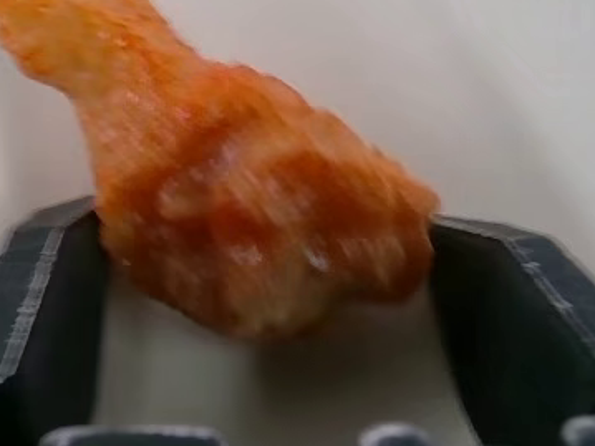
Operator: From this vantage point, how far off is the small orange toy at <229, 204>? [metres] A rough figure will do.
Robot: 0.08 metres
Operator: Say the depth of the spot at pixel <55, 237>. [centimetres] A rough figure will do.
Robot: 8 centimetres
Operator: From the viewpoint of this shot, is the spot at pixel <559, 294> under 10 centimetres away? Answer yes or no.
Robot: Yes
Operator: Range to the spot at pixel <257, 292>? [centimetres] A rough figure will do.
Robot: 8 centimetres
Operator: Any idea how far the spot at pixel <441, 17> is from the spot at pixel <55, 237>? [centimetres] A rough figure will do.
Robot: 9 centimetres
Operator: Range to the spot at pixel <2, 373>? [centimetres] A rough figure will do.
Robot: 6 centimetres
